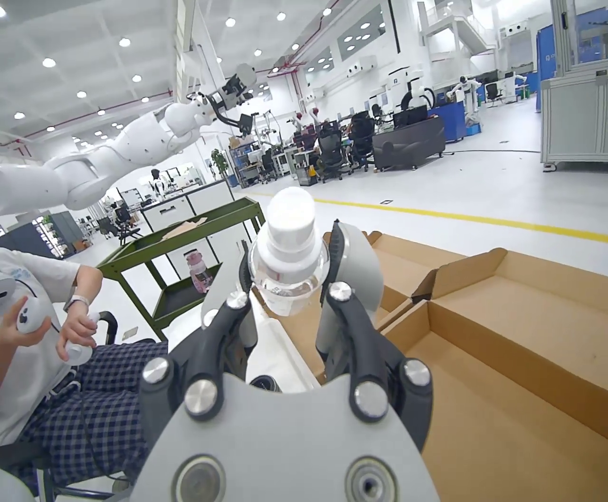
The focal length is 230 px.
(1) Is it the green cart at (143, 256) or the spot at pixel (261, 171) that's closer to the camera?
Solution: The green cart at (143, 256).
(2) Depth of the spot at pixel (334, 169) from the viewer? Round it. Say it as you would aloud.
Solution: Four hundred sixty-eight centimetres.
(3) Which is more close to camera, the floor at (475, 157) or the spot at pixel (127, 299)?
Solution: The spot at pixel (127, 299).
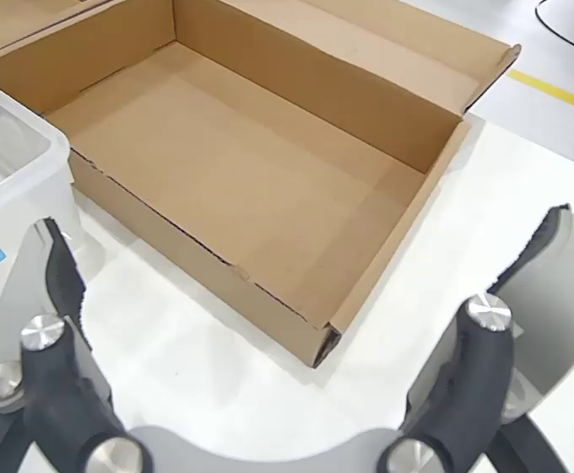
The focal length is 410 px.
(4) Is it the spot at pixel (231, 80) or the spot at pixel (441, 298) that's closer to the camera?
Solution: The spot at pixel (441, 298).
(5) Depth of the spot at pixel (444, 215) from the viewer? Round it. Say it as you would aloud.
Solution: Thirty-five centimetres.
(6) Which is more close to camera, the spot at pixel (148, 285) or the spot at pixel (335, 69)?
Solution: The spot at pixel (148, 285).
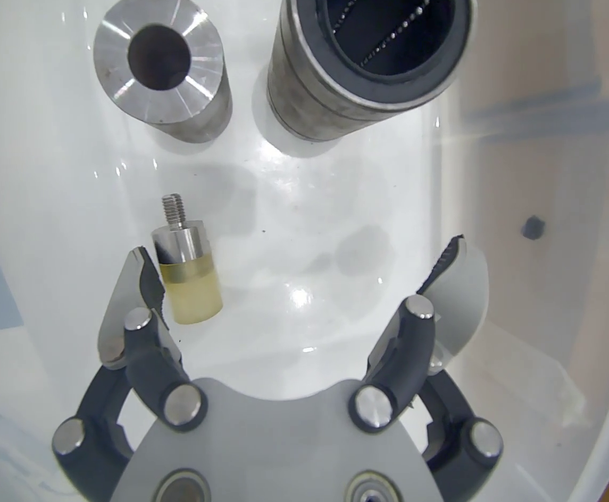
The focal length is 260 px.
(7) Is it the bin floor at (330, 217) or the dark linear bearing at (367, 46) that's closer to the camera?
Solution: The dark linear bearing.
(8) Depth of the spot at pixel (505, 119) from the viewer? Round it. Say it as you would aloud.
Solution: Eleven centimetres.
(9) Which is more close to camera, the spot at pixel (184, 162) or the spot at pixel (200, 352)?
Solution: The spot at pixel (184, 162).
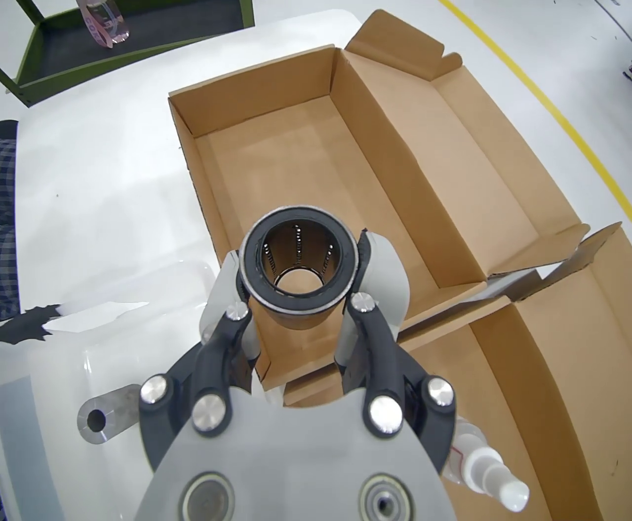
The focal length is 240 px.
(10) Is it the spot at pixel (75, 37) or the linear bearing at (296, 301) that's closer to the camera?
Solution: The linear bearing at (296, 301).
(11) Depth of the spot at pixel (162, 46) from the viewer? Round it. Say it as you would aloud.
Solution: Fifty-five centimetres.
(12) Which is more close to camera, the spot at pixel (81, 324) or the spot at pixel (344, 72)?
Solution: The spot at pixel (81, 324).
